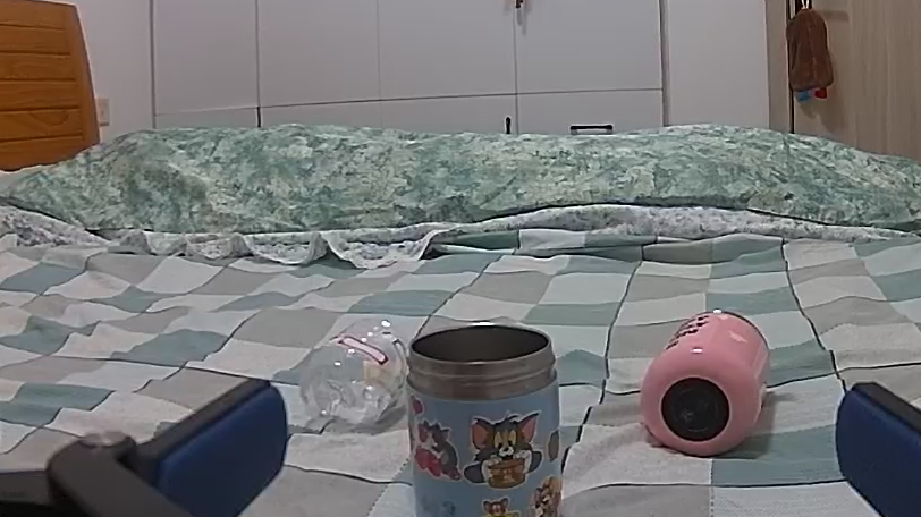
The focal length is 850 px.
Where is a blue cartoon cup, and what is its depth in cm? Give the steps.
Pixel: (484, 452)
Edge pixels: (411, 444), (559, 435)
Size in the image = sqrt((559 - 411)^2 + (444 - 435)^2) = 148 px
Actual size: about 7.2 cm
Distance from the camera = focal length * actual size / size in the image = 850 * 7.2 / 148 = 41.4 cm
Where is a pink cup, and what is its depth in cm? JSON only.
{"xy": [702, 382], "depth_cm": 50.0}
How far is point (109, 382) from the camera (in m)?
0.629
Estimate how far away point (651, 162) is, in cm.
121.5
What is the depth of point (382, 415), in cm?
58.3
